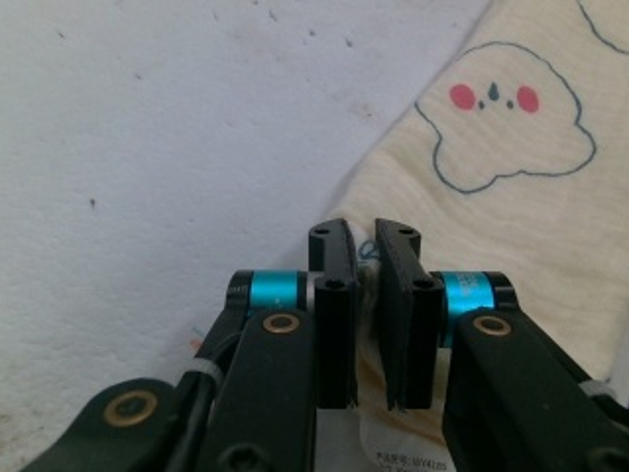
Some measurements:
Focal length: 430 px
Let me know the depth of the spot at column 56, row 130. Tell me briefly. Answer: The estimated depth of the spot at column 56, row 130 from the camera is 127 millimetres.
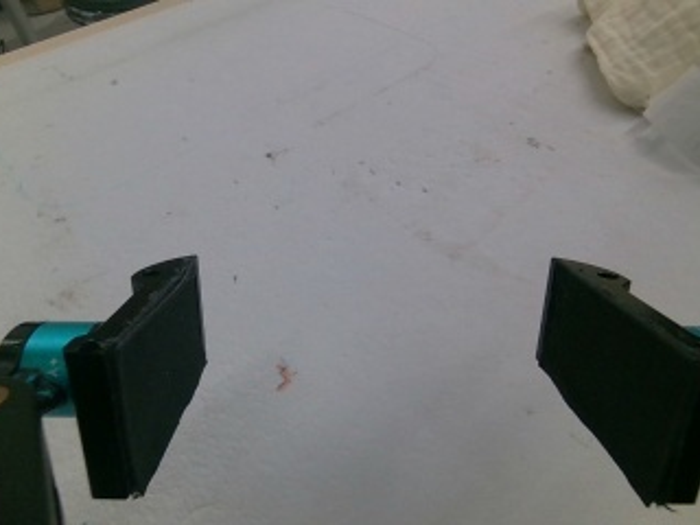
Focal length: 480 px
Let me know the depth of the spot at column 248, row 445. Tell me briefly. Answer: The estimated depth of the spot at column 248, row 445 from the camera is 159 millimetres.
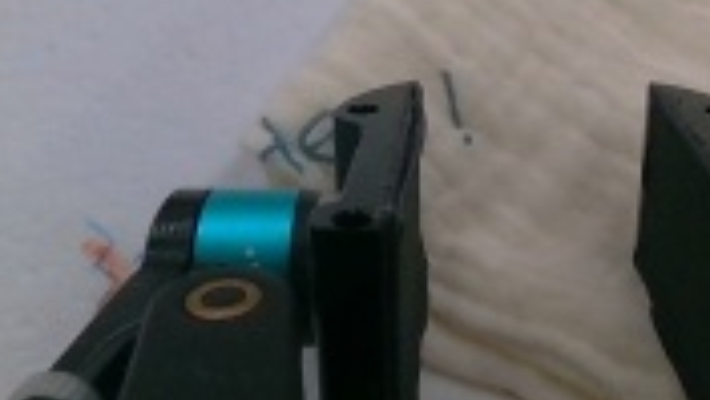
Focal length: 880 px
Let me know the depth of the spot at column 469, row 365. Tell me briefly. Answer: The estimated depth of the spot at column 469, row 365 from the camera is 97 millimetres.
